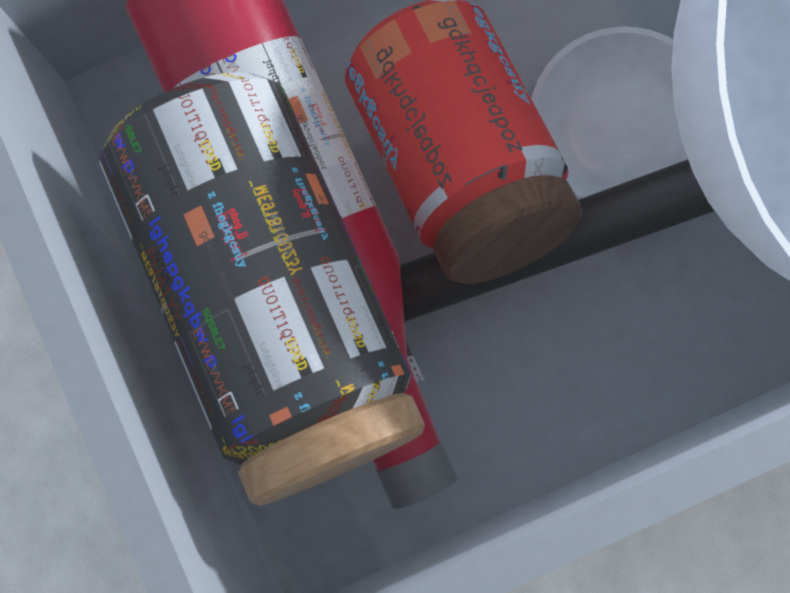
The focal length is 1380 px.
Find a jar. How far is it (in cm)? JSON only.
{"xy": [259, 283], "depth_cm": 45.8}
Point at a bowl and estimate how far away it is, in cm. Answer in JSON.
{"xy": [611, 107], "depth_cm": 65.6}
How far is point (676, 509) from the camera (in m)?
0.420
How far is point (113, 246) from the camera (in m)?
0.581
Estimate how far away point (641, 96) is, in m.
0.657
